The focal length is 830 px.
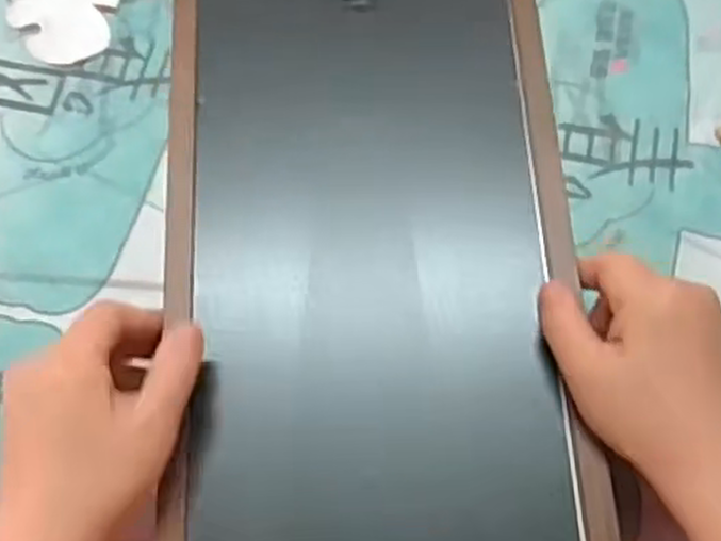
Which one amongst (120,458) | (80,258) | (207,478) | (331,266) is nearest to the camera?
(120,458)

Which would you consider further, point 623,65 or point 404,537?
point 623,65

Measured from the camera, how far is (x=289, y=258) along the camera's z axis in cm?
41.2

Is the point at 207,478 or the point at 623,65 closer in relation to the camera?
the point at 207,478

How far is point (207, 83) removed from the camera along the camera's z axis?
455 mm

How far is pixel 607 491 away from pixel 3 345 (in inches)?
12.41

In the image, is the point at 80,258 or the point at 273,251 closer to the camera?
the point at 273,251

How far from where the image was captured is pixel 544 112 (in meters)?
0.436

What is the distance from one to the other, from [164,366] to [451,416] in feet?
0.423

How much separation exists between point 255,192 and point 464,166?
0.109 m

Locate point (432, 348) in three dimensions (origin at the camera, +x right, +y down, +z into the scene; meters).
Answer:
(0.034, 0.037, 0.388)

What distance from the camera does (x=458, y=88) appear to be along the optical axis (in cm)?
44.7

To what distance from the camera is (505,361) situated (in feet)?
1.259

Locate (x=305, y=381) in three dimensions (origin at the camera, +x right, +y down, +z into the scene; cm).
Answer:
(-2.5, 5.2, 38.2)

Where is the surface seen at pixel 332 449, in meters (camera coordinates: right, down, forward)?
(-0.012, 0.081, 0.369)

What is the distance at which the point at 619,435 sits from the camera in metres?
0.348

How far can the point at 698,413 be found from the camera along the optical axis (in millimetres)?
334

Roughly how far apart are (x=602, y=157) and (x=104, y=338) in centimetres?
29.1

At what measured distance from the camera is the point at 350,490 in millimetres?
361

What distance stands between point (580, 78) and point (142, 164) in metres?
0.263

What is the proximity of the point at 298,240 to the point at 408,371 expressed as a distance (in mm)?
88

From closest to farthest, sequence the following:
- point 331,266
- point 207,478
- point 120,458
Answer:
1. point 120,458
2. point 207,478
3. point 331,266

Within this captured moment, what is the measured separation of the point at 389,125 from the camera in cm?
44.1
